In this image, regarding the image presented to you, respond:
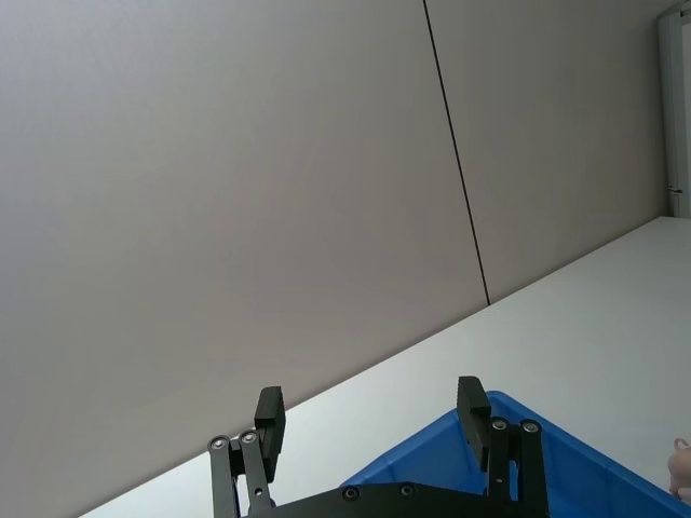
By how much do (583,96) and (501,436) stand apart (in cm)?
71.0

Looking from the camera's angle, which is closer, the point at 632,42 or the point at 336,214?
the point at 336,214

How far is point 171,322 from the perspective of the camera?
0.52 m

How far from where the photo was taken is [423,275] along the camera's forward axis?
25.26 inches

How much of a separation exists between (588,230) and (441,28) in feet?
1.44

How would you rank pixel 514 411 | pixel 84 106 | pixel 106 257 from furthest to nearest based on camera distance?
pixel 106 257, pixel 84 106, pixel 514 411

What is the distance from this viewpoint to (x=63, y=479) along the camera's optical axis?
1.639 feet

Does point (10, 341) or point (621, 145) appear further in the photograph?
point (621, 145)

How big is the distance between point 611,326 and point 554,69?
0.40 m

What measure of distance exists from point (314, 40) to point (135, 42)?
20.3 cm

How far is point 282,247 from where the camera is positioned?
553mm

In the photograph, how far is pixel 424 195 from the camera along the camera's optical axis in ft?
2.03

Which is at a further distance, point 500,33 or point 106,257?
point 500,33

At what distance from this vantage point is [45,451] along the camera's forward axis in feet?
1.60

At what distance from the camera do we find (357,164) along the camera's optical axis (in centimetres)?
57.1

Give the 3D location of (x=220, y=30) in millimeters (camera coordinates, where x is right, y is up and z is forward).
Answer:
(-145, 254, 483)

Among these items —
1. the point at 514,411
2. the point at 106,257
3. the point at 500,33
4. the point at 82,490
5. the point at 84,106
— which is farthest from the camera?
the point at 500,33

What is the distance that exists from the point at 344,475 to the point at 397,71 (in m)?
0.50

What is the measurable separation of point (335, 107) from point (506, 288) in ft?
1.33

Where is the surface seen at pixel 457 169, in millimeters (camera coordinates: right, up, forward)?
(163, 122, 630)

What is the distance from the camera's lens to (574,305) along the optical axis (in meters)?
0.61

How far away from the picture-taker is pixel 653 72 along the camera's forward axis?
736 mm

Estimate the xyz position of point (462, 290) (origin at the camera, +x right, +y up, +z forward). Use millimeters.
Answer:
(183, -61, 674)
